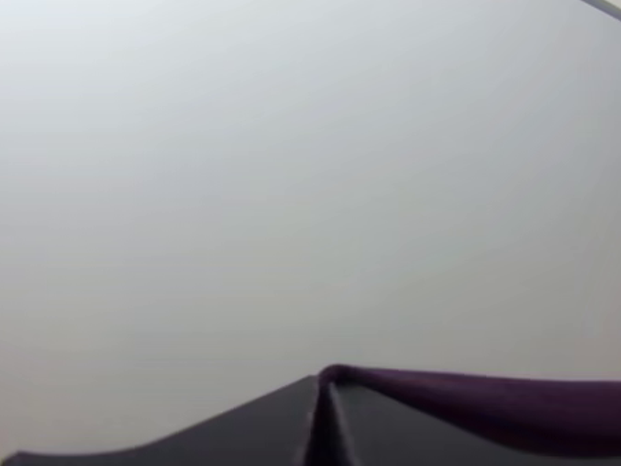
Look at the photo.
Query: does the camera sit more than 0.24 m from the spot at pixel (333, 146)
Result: Yes
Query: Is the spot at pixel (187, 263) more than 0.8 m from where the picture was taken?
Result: No
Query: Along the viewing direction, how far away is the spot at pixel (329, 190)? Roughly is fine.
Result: Approximately 0.52 m
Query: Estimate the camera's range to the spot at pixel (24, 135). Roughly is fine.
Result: Approximately 0.47 m
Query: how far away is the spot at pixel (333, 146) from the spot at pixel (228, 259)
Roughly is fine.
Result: Approximately 0.17 m
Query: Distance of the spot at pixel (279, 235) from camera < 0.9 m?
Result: Yes
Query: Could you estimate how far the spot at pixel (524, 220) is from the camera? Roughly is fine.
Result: Approximately 0.57 m
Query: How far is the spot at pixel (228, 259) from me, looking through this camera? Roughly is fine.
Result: Approximately 0.50 m
